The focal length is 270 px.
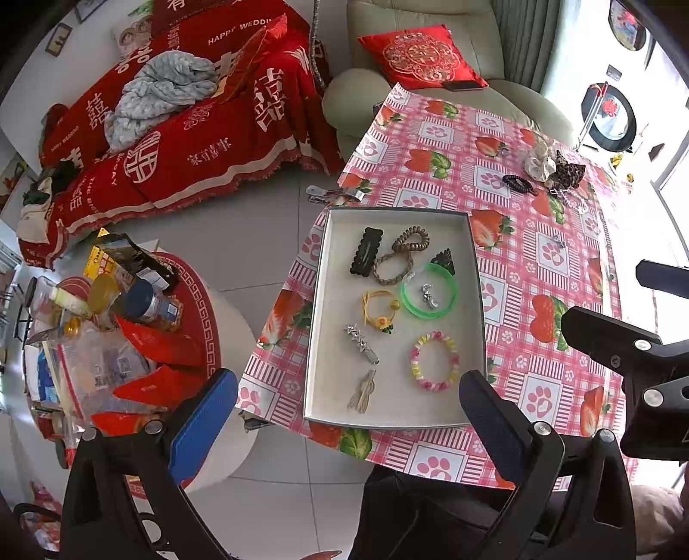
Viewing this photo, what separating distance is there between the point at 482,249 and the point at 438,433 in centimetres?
27.1

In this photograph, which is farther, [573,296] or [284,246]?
[284,246]

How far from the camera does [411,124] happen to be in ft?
1.62

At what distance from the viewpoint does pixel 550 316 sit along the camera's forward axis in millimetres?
312

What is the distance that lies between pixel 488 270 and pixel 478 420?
31.6cm

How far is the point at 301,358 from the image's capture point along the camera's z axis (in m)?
0.33

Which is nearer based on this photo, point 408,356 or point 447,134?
point 408,356

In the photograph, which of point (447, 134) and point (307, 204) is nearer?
point (447, 134)

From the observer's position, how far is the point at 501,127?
483 millimetres

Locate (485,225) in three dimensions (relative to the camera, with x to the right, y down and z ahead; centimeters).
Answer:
(22.4, -11.2, 37.9)

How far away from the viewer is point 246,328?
80.4cm

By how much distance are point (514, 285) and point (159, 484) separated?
423mm

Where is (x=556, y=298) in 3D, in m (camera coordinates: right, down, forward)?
(0.325, 0.006, 0.321)

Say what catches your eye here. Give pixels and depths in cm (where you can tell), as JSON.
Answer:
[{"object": "black hair tie", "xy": [519, 183]}, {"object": "black hair clip", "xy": [366, 251], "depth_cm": 36.8}, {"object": "shallow white tray", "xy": [327, 301], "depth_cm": 35.4}, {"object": "red-covered sofa", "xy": [172, 120], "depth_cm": 84.9}, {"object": "cream armchair", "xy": [430, 26]}, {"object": "green bangle", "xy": [428, 290]}]

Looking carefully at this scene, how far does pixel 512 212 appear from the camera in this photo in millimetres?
383

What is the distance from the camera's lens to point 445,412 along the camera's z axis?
0.932 ft

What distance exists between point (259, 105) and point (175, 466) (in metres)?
1.04

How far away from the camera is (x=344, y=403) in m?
0.30
